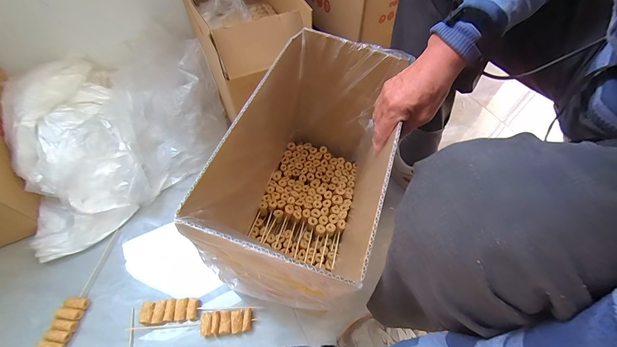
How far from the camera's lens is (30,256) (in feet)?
1.787

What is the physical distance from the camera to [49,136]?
21.56 inches

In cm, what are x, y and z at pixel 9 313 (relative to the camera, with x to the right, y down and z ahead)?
(-55.7, 26.0, 50.7)

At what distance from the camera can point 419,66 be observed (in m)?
0.361

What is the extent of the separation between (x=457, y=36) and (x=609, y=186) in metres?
0.267

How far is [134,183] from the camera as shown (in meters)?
0.584

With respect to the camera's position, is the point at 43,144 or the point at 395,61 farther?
the point at 43,144

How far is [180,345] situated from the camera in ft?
1.624

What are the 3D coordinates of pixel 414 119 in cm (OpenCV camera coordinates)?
(14.3, -7.3, 37.1)

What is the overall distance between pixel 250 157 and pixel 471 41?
33.3 cm

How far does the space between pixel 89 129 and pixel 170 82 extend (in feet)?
0.609

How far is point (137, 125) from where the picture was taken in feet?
2.109

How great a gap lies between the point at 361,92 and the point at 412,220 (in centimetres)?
38.9

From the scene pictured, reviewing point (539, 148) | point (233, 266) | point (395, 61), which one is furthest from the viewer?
point (395, 61)

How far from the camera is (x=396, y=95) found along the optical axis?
1.207ft

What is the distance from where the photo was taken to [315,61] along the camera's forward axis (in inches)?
20.09

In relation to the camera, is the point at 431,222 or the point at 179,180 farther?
the point at 179,180

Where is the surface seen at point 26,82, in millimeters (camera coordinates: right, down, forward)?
(-583, -189, 564)

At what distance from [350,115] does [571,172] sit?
0.439m

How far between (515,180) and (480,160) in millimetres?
20

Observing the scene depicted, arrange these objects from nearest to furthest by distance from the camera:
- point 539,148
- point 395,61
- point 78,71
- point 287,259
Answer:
point 539,148 < point 287,259 < point 395,61 < point 78,71

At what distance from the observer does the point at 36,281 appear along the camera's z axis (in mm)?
529
